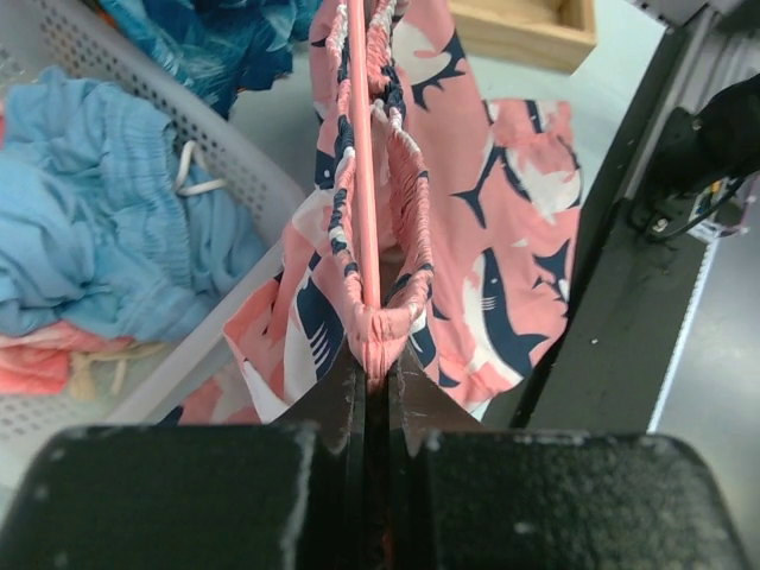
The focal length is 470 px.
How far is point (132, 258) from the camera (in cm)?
34.2
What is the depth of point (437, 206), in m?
0.40
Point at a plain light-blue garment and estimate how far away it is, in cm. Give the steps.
Position in the image: (107, 213)
Opposite edges: (133, 96), (133, 337)
Apparent size = 337 - 96 = 241 px
Actual size ≈ 18.6 cm
Distance = focal length × actual size / apparent size = 470 × 18.6 / 241 = 36.3 cm
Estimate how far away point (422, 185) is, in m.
0.14
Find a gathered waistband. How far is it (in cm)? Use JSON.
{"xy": [378, 339], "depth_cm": 10.8}
